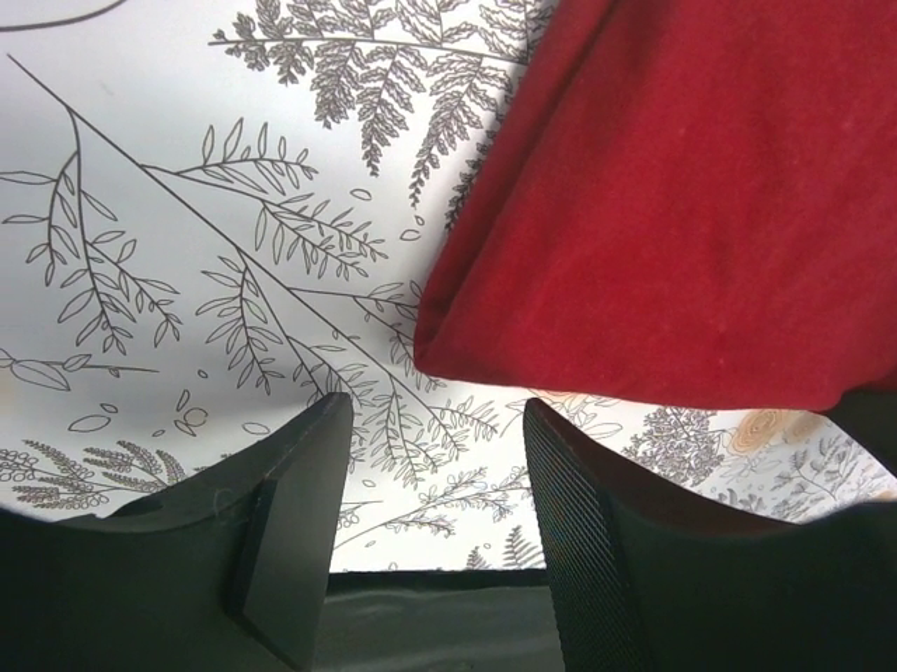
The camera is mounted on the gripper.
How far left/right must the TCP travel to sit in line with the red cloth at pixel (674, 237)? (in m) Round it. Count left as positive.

-0.07

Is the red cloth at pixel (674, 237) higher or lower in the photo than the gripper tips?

higher

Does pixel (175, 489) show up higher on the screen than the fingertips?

no

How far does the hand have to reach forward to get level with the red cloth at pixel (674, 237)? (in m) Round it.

0.04

